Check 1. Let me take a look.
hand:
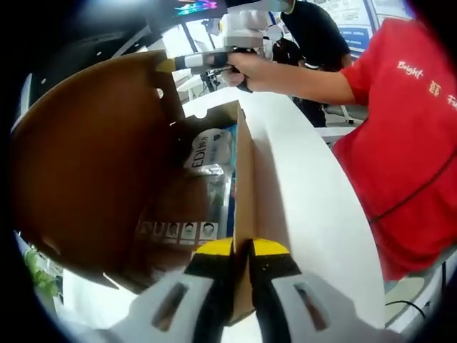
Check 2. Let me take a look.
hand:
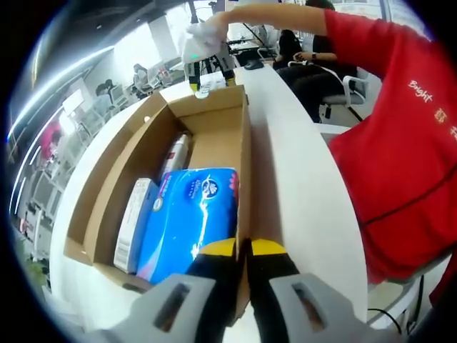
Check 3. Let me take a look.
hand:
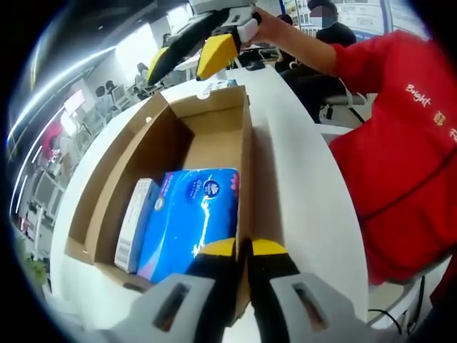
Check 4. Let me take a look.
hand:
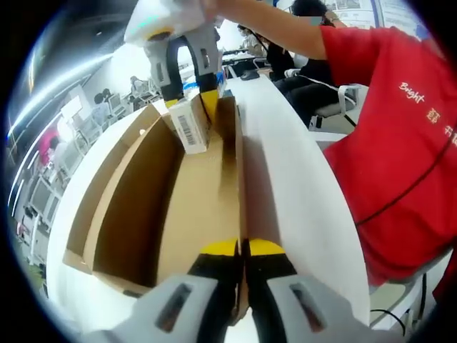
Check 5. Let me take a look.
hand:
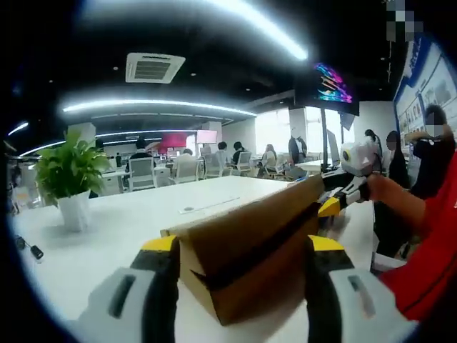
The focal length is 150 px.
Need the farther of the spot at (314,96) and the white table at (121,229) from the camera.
spot at (314,96)
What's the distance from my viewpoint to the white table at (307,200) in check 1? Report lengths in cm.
18.6
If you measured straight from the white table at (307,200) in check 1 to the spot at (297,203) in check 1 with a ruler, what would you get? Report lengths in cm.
1.5
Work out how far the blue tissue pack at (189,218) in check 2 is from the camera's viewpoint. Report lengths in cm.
13.3
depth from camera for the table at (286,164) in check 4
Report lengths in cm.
24.2
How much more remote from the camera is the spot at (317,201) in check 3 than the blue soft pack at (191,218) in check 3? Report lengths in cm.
4.8
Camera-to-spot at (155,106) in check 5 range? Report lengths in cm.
349.4
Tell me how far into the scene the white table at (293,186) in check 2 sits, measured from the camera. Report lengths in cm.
20.1
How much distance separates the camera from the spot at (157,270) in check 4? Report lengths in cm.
15.5
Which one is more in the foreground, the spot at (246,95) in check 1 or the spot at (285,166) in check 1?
spot at (285,166) in check 1
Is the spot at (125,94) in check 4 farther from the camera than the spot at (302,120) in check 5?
No.
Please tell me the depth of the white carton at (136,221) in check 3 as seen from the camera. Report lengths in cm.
13.4
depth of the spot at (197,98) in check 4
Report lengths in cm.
15.7
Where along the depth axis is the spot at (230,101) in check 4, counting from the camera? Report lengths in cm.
26.3
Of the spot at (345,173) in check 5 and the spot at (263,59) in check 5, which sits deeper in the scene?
spot at (263,59) in check 5
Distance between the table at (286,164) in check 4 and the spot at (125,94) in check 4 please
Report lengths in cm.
423.2
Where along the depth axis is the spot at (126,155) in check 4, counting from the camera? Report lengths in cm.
29.6
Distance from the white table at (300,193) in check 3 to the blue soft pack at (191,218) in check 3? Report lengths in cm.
14.3
